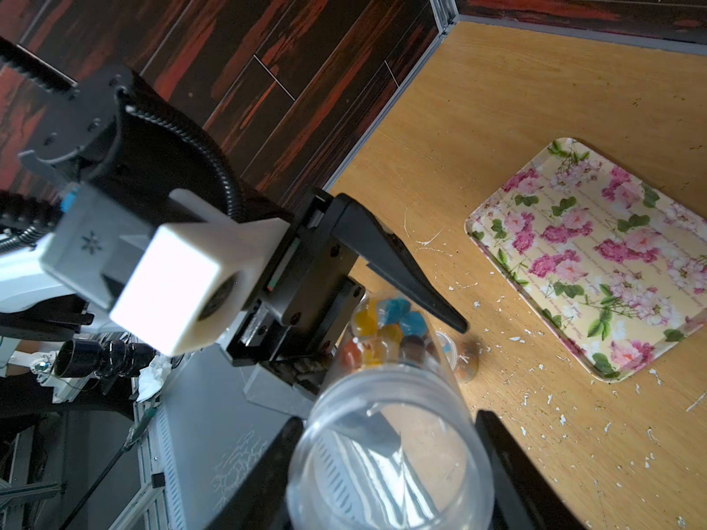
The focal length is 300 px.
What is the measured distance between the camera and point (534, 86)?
517mm

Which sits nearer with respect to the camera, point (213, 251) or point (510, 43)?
point (213, 251)

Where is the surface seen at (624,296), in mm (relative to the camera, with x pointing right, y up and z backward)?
(345, -37, -343)

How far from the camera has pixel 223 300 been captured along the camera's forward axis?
97 millimetres

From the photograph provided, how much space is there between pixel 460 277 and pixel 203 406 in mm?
661

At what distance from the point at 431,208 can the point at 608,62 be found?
36.5cm

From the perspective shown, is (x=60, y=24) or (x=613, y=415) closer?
(x=613, y=415)

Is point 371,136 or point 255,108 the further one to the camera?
point 371,136

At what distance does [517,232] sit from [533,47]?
1.239 feet

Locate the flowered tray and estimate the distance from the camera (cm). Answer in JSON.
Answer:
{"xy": [619, 257], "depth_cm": 35.9}

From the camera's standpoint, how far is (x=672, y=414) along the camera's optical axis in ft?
0.955

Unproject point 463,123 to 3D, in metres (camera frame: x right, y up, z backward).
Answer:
(0.226, 0.269, -0.582)

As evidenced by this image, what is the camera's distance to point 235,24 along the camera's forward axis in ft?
1.830

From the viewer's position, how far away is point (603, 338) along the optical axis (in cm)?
34.4

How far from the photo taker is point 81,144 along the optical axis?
0.135 metres

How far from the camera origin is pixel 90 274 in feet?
0.304

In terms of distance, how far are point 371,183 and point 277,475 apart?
648mm

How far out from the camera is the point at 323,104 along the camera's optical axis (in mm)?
713
